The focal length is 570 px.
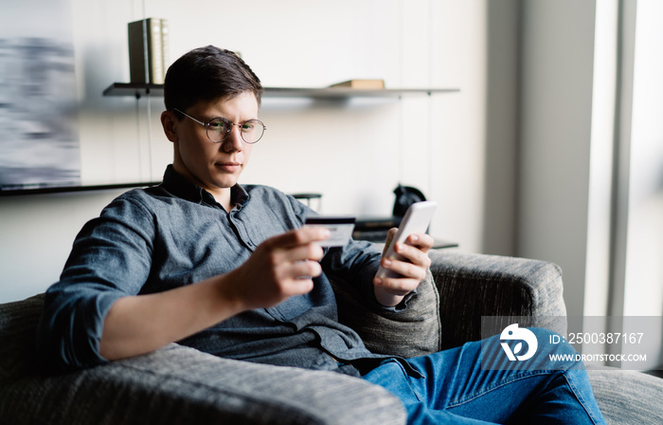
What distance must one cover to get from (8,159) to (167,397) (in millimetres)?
1453

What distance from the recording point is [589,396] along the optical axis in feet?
3.79

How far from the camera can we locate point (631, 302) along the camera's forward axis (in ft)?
8.27

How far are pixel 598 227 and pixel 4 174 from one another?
2.39 meters

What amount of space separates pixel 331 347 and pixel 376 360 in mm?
102

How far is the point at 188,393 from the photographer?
765 millimetres

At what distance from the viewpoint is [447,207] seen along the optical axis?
2.87 meters

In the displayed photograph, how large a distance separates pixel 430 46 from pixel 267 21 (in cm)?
83

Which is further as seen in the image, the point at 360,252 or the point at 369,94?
the point at 369,94

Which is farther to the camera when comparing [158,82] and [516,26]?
[516,26]

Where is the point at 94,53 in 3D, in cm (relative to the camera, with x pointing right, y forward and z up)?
(-85, 201, 57)

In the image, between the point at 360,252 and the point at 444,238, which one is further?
the point at 444,238

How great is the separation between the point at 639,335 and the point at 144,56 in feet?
7.86

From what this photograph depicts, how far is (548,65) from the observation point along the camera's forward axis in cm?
278

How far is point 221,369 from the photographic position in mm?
829

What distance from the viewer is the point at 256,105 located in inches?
52.4

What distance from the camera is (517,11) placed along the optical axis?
115 inches

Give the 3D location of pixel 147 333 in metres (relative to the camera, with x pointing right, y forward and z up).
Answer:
(-0.29, 0.88, -0.19)

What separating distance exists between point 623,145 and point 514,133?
62 cm

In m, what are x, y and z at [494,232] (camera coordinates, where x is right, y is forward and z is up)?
(0.87, 3.02, -0.11)

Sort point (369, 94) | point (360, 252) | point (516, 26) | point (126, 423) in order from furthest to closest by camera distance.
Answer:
point (516, 26), point (369, 94), point (360, 252), point (126, 423)

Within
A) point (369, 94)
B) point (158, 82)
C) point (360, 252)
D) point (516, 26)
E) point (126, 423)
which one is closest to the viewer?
point (126, 423)

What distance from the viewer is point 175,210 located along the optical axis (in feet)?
4.10
